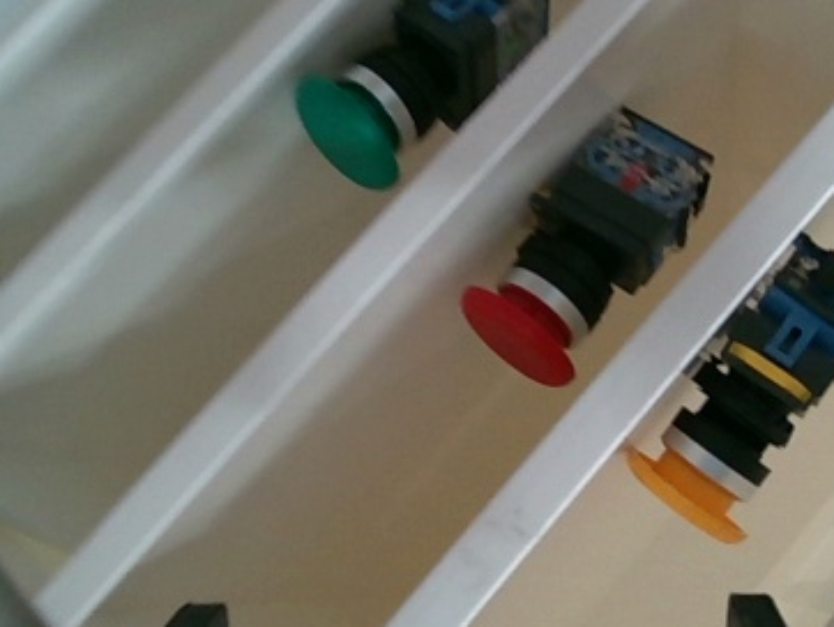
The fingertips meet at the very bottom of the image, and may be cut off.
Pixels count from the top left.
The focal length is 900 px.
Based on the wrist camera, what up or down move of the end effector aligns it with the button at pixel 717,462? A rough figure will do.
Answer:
Should be 11 mm up.
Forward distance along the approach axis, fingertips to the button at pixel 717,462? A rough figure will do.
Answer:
Estimated 68 mm.
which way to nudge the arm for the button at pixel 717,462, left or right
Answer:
I'd say right.
